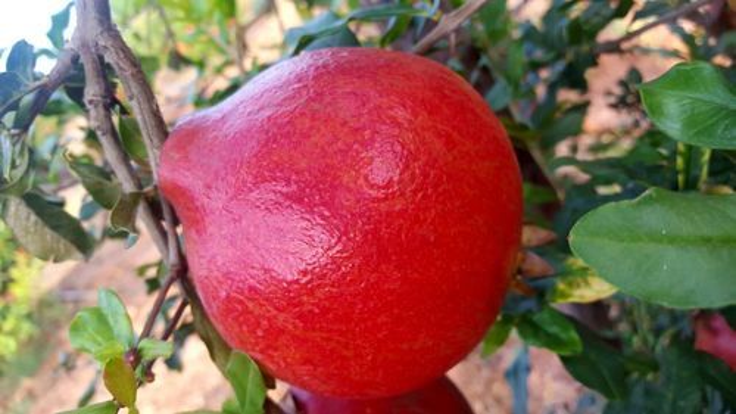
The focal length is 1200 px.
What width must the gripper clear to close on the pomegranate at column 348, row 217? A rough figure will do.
I'd estimate 9 cm.
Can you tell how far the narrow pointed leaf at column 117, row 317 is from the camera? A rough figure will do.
31 cm.
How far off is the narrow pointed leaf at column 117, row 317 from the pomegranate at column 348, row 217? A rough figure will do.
Roughly 7 cm.
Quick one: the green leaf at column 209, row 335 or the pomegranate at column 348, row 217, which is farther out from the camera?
That would be the green leaf.
